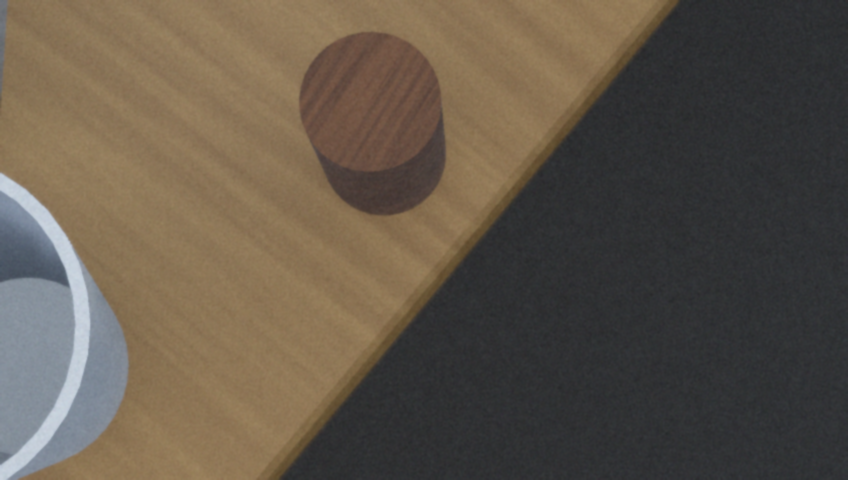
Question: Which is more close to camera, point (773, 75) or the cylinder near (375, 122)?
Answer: The cylinder near (375, 122) is nearer.

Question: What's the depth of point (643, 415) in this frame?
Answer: Roughly 51.2 in from the viewpoint.

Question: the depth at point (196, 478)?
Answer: 19.9 in.

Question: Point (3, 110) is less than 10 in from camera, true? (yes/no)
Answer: No

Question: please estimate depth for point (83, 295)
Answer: That's 16.0 in.

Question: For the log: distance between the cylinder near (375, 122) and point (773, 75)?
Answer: Roughly 36.1 in.

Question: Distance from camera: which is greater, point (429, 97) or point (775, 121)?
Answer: The more distant is point (775, 121).

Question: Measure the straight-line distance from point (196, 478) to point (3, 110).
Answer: 4.3 in or so.

